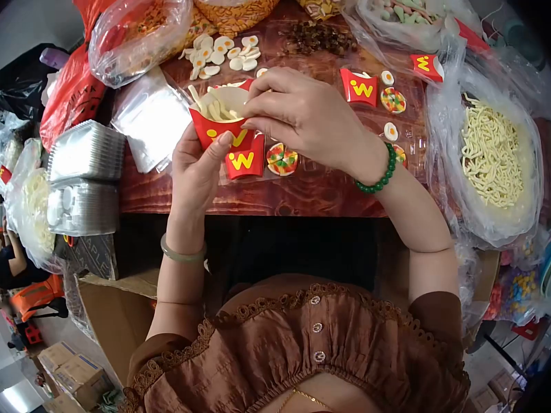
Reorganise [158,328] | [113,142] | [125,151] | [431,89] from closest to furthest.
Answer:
[158,328]
[431,89]
[113,142]
[125,151]

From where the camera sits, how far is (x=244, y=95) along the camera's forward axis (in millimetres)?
204

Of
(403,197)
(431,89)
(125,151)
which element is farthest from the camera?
(125,151)

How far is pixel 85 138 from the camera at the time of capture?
290 millimetres

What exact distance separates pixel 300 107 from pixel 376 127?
0.273m

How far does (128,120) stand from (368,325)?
612 millimetres

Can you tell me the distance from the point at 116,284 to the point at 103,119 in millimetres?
753

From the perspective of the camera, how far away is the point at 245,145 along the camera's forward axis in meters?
0.249

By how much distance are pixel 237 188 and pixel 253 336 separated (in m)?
0.265

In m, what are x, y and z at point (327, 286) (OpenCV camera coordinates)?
(0.063, 0.094, 0.233)

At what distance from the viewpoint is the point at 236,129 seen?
218 millimetres

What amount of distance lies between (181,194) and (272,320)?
177 millimetres

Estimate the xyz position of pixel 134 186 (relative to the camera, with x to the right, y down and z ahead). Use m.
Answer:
(-0.330, -0.050, 0.417)

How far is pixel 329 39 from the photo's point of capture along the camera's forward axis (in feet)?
1.097

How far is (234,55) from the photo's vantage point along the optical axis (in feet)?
1.206

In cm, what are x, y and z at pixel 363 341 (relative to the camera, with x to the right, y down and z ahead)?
(9.9, 14.4, 17.9)

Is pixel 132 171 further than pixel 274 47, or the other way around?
pixel 132 171

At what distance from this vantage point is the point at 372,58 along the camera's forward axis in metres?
0.339

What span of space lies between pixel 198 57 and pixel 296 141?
377 millimetres

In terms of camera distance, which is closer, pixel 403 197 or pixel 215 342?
pixel 215 342

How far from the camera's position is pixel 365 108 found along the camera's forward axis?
34.3 centimetres

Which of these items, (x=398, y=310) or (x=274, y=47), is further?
(x=274, y=47)

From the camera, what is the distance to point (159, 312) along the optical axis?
0.270 meters
